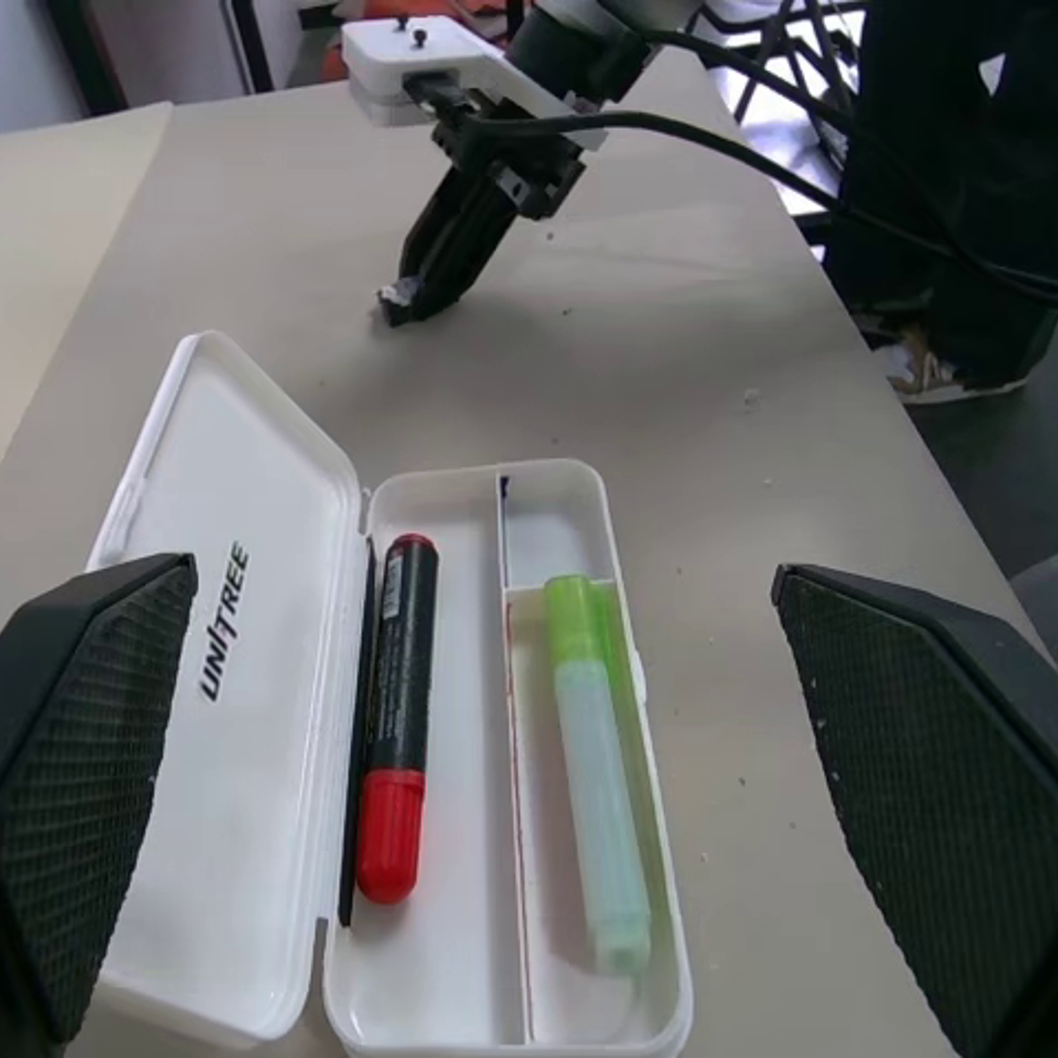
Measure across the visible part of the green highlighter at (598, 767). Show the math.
Actual size: about 11.6 cm
Endpoints: (575, 577), (623, 973)
Apparent size = sqrt((623 - 575)^2 + (973 - 577)^2) = 399 px
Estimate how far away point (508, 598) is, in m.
0.29
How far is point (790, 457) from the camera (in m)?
0.32
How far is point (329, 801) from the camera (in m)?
0.24
